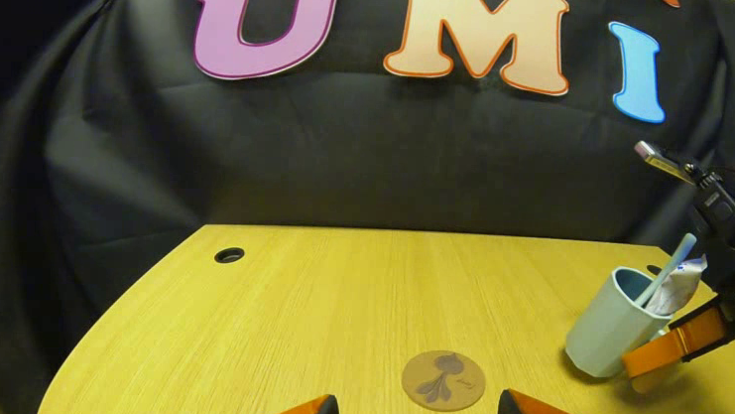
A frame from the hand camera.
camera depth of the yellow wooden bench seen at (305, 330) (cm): 32
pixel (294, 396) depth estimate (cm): 23
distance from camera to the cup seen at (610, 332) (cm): 18
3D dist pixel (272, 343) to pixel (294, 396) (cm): 8
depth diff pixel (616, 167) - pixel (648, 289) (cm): 34
